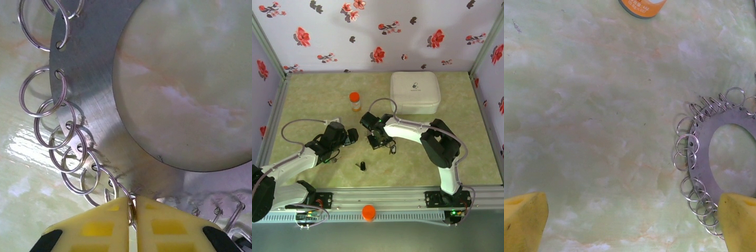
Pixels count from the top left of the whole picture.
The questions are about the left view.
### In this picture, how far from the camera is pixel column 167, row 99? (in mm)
Roughly 93 millimeters

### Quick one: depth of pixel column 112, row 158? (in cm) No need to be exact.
Roughly 10 centimeters

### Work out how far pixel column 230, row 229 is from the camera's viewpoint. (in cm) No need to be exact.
Roughly 11 centimeters

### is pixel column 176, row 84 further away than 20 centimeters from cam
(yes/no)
No

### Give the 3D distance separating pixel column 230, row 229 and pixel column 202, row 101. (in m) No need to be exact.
Roughly 0.07 meters

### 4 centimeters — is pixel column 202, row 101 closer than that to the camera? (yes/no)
No

